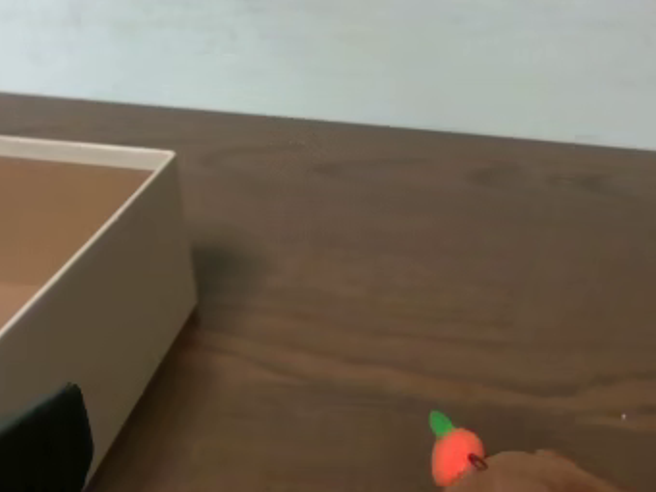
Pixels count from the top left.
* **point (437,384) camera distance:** 33 centimetres
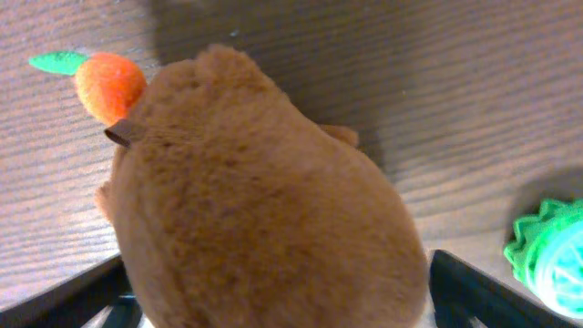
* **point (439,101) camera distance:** 13 centimetres
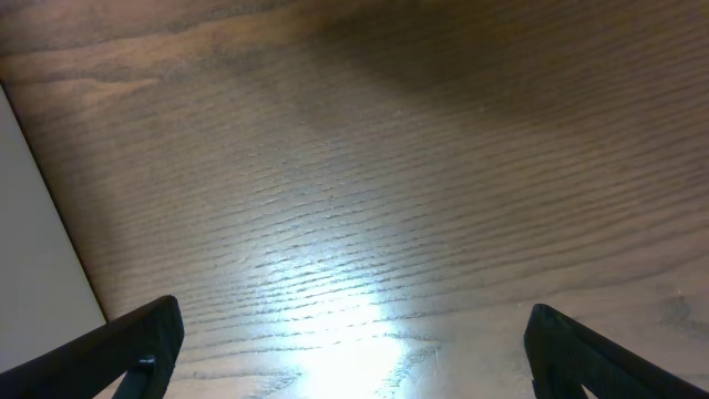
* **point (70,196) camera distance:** 20 centimetres
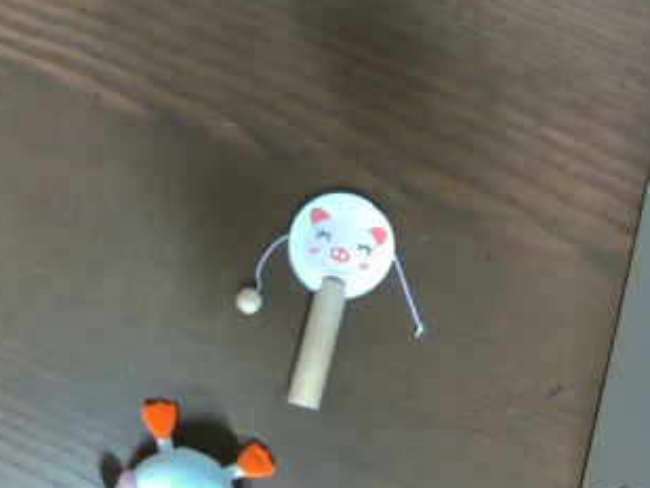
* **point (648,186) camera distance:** 37 centimetres
